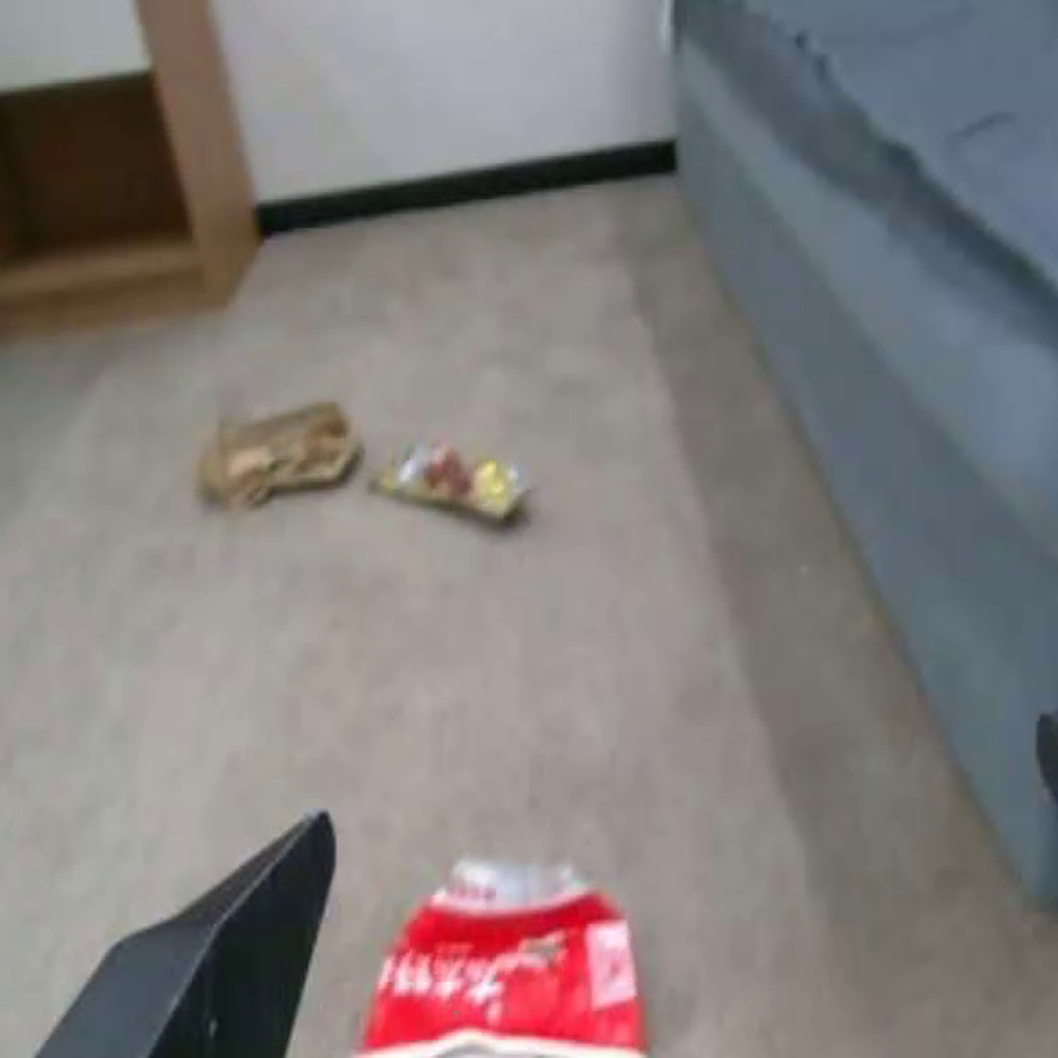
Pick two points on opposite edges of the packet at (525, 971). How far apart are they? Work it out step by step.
Real span ≈ 15.2 cm
Edge pixels: (381, 968), (637, 975)
Span in pixels = √((637 - 381)² + (975 - 968)²) = 256 px
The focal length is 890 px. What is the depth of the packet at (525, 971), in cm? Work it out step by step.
Depth = focal length · real span / span in pixels = 890 · 15.2 / 256 = 52.8 cm
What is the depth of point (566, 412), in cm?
107.0
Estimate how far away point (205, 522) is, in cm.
96.1
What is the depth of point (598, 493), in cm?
93.1
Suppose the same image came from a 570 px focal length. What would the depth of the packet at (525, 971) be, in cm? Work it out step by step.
Depth = focal length · real span / span in pixels = 570 · 15.2 / 256 = 33.8 cm
